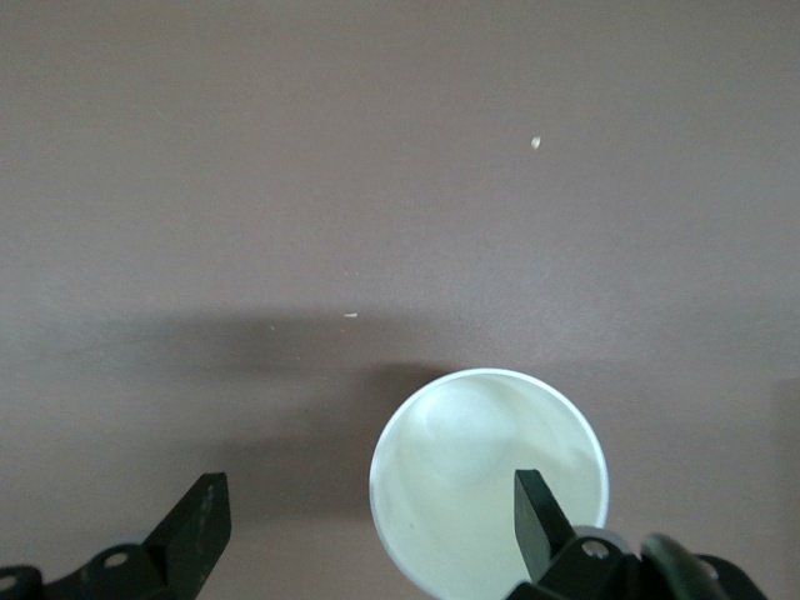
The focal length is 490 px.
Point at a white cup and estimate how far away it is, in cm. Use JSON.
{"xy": [451, 449], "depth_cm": 22.4}
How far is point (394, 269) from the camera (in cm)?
24.1
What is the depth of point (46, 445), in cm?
23.6
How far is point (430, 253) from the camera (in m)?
0.241
